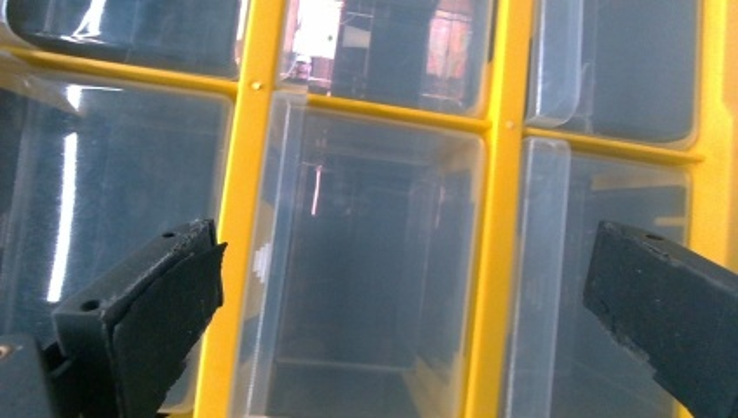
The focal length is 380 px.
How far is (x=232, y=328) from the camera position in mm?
128

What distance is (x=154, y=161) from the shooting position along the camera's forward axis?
138 millimetres

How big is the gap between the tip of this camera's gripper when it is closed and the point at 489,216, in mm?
46

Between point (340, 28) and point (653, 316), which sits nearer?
point (653, 316)

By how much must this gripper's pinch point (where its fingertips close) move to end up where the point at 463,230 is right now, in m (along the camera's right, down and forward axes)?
(0.027, 0.001, 0.032)

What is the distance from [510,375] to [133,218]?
0.150 meters

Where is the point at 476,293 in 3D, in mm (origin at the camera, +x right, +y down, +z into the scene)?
(40, 31, 140)

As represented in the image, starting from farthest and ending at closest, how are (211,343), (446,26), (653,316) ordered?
(446,26)
(211,343)
(653,316)

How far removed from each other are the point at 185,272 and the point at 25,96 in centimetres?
10.8

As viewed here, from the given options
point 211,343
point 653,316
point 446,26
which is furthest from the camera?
point 446,26

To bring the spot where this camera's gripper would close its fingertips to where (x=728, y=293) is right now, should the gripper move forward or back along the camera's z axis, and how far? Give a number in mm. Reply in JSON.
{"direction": "back", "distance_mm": 51}

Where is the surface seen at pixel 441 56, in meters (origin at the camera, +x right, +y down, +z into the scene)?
(0.028, -0.060, 0.149)

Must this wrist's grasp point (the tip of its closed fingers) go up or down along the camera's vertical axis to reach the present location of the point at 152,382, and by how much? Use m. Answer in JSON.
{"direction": "down", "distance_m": 0.022}

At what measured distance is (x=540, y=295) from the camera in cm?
14.0

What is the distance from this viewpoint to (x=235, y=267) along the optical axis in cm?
12.9

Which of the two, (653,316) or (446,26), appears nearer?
(653,316)

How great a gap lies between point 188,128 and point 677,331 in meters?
0.151

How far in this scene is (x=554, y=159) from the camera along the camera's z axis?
0.141 m

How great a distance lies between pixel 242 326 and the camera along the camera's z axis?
0.129 meters

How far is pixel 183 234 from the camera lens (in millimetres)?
81

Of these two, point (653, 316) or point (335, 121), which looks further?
point (335, 121)

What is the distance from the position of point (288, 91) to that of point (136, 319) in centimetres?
9.5

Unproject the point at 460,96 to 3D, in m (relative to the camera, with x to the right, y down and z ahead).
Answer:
(0.036, -0.044, 0.149)

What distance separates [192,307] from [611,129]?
16.5 cm

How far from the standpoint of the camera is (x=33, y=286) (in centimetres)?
13.1

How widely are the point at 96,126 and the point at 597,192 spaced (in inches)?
7.71

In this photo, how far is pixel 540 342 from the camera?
13.9 cm
